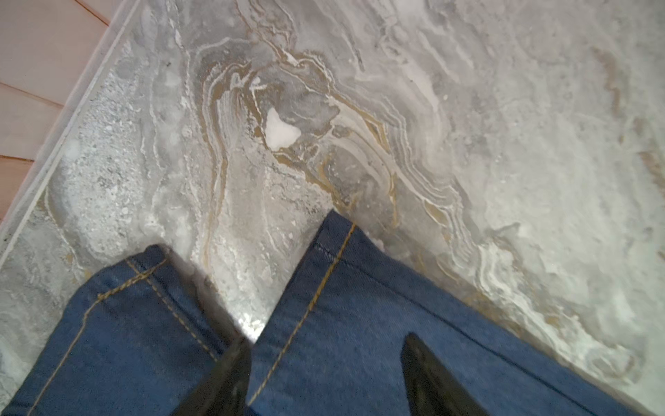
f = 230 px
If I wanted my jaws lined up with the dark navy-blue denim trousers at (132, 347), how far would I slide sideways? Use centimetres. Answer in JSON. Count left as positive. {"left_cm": 10.1}
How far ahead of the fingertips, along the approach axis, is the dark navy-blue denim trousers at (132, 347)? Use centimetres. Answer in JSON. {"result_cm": 1.6}
